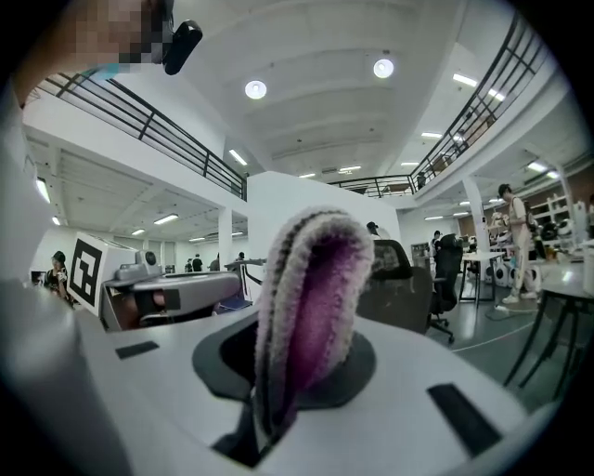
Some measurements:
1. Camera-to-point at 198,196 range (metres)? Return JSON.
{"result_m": 2.36}
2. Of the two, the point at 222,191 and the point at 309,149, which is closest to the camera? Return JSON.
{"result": "point at 222,191"}
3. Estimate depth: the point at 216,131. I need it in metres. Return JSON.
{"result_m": 3.10}
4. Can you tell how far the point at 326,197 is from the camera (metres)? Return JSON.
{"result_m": 3.35}
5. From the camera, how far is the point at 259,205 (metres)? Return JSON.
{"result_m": 3.81}
